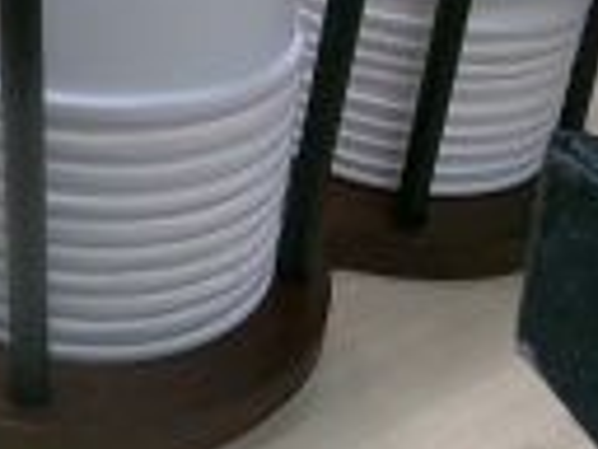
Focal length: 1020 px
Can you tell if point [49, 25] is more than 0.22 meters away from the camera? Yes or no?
No

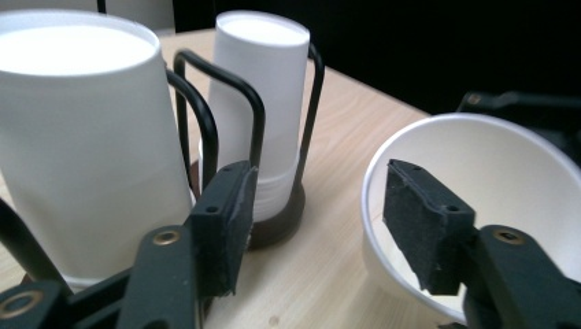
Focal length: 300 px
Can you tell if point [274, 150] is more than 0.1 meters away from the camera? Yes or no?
Yes

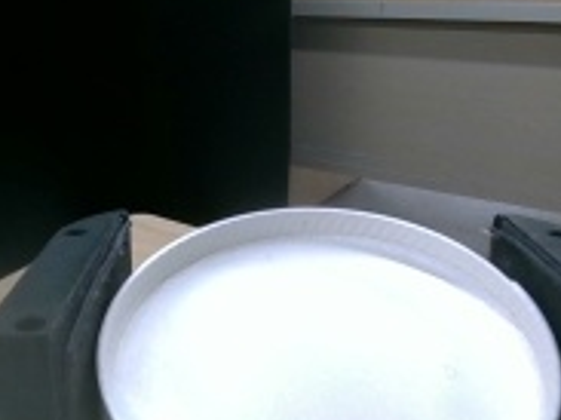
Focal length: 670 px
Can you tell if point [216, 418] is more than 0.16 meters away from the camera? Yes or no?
No

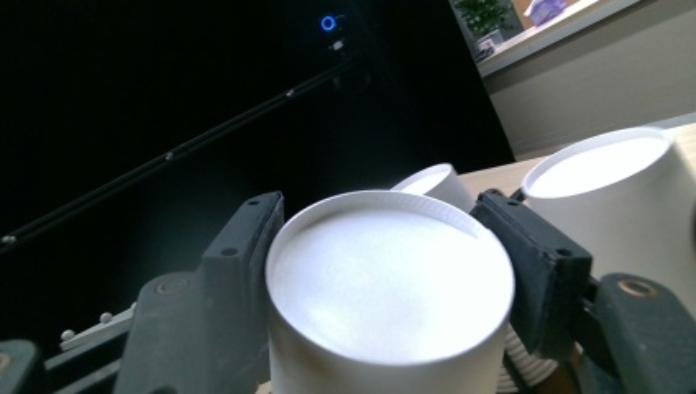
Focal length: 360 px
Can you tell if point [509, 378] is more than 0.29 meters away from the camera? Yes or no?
No

